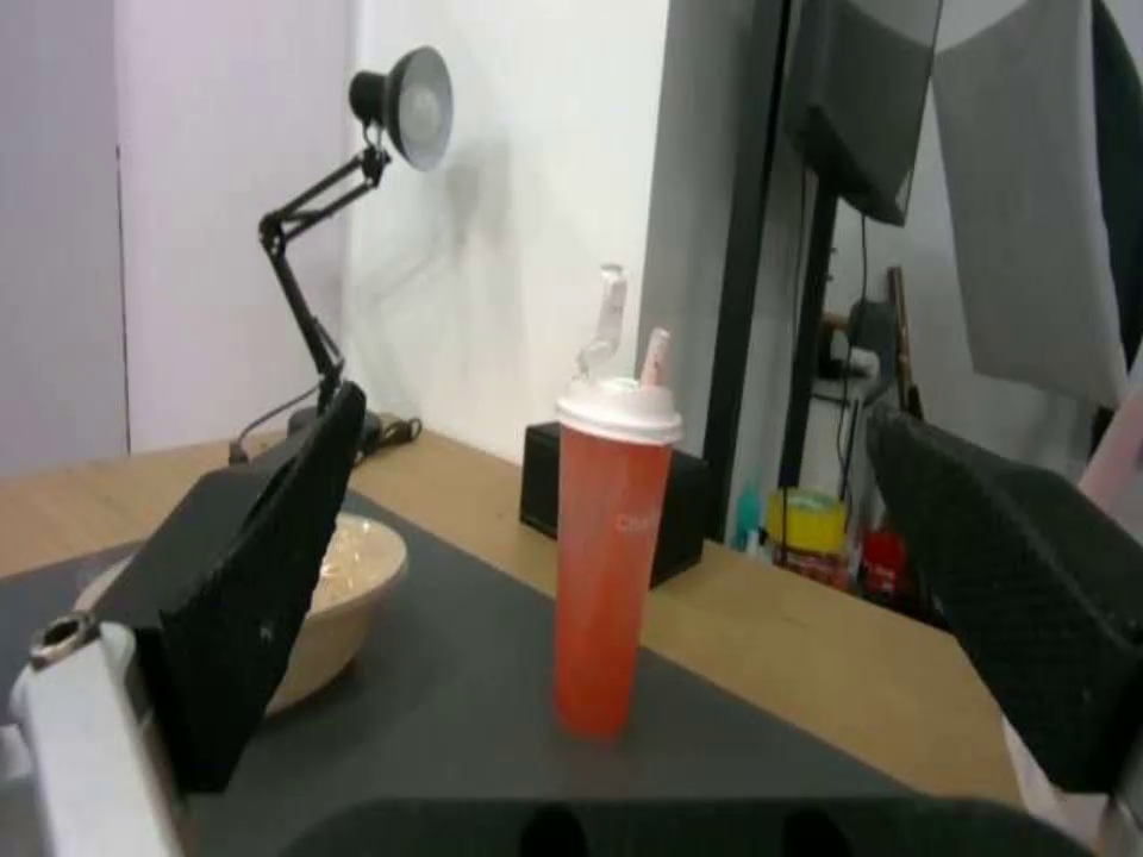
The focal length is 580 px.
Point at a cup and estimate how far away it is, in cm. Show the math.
Position in the image: (613, 537)
Edges: (557, 533), (657, 534)
Apparent size = √((657 − 557)² + (534 − 533)²) = 100 px
Real size ≈ 6.9 cm
Depth = focal length × real size ÷ apparent size = 580 × 6.9 ÷ 100 = 40.0 cm
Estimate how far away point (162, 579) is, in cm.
7.5
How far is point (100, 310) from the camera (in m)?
1.057
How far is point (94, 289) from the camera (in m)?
1.045
